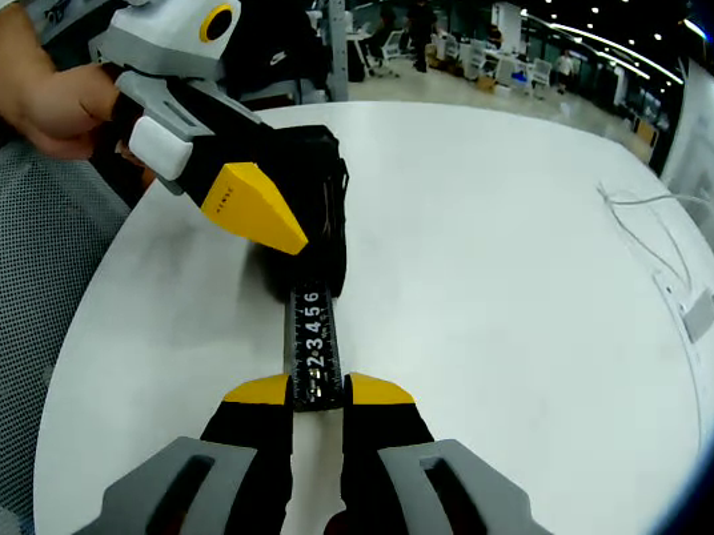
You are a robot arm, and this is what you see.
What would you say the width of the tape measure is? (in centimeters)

2.1

